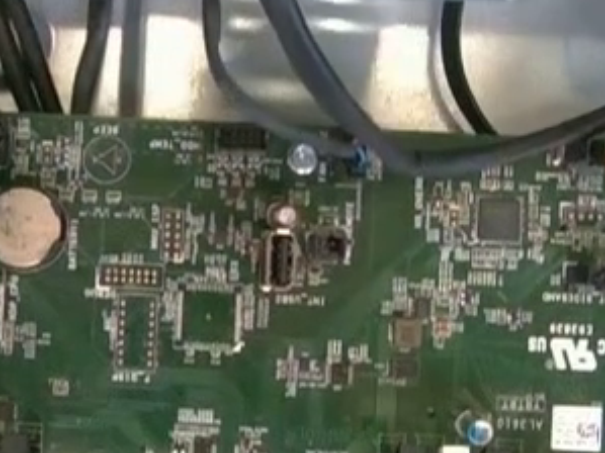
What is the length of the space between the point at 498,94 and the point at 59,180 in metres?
0.122

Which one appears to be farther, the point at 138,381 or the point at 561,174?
the point at 561,174

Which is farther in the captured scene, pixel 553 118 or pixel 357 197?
pixel 553 118

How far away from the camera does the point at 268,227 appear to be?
209 millimetres

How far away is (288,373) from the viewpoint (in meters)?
0.208

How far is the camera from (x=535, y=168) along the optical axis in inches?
8.73

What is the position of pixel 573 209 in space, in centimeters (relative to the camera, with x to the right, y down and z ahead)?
(6.9, -0.4, 22.2)

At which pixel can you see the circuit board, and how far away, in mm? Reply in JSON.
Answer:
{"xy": [193, 379], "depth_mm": 204}

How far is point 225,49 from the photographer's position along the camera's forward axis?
8.84 inches

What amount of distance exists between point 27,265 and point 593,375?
0.486ft

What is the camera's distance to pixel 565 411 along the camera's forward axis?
218 mm

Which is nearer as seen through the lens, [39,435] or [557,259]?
[39,435]

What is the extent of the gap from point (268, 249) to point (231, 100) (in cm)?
4.9

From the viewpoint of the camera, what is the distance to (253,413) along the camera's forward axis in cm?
20.6

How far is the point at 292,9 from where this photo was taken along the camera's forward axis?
0.149 meters

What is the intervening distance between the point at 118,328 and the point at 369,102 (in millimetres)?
93

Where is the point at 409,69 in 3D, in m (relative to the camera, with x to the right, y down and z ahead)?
(0.029, -0.043, 0.232)

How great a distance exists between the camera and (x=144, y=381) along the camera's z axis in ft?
0.663
